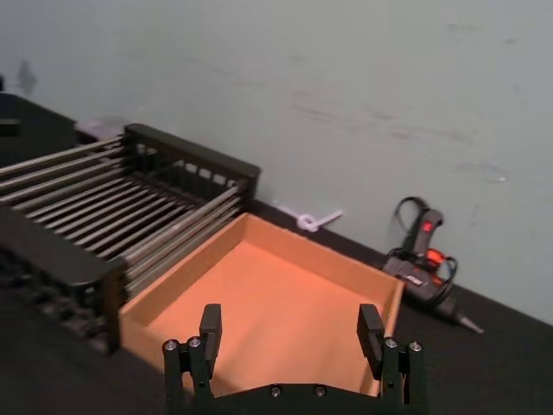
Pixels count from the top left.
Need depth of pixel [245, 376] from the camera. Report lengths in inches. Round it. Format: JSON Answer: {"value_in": 11}
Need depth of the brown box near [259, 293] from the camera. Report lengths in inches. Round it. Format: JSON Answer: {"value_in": 14}
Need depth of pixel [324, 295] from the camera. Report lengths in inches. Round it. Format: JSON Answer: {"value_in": 15}
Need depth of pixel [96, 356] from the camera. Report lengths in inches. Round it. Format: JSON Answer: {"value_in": 11}
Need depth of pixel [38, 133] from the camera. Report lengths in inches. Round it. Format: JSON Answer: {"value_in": 24}
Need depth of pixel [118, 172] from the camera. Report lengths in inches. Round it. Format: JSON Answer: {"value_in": 19}
